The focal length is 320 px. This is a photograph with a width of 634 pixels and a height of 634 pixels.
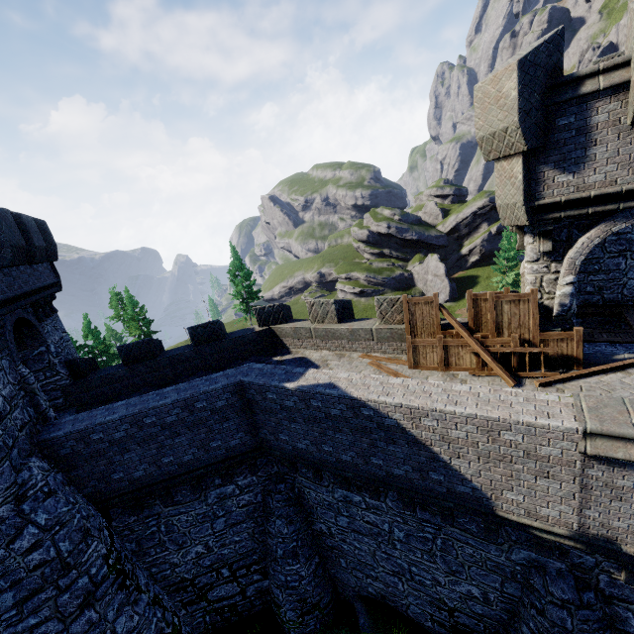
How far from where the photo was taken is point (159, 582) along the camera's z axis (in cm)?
1177

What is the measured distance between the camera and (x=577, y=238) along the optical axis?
811 centimetres

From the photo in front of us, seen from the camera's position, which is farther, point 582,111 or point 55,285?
point 55,285

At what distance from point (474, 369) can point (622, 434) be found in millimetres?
4241

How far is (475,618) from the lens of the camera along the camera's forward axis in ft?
30.2

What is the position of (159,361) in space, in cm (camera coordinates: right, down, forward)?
(-656, 184, 1325)

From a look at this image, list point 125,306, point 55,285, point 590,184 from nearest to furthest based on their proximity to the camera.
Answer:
point 590,184, point 55,285, point 125,306

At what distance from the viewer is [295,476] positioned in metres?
11.2

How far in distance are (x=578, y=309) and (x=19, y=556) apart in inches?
706

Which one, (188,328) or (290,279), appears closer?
(188,328)

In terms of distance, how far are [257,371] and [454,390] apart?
19.0ft

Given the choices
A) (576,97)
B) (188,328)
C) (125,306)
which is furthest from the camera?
(125,306)

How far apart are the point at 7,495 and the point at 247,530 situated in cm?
765

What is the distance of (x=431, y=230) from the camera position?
62125 millimetres

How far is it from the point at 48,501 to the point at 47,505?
88mm

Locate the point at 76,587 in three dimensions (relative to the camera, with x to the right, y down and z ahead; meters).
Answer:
(-5.98, 6.74, 7.89)

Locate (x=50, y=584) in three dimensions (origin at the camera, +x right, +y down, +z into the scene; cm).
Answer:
(-637, 640, 757)

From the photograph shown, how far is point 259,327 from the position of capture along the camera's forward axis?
14.3 meters

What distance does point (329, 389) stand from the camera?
8.14 metres

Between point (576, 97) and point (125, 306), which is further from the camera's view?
point (125, 306)

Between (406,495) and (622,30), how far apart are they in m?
101

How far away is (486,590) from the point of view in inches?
336

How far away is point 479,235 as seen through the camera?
194ft
